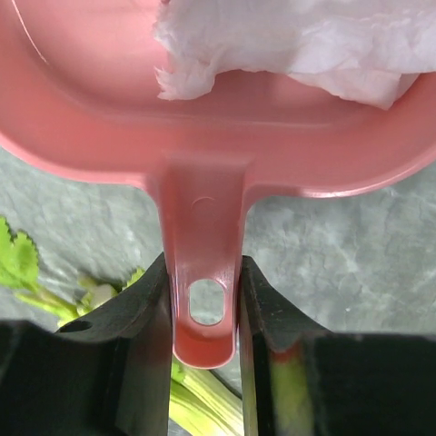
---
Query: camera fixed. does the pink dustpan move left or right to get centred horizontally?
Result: Right.
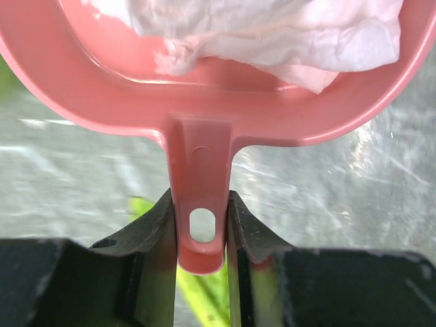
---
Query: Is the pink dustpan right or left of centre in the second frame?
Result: Left.
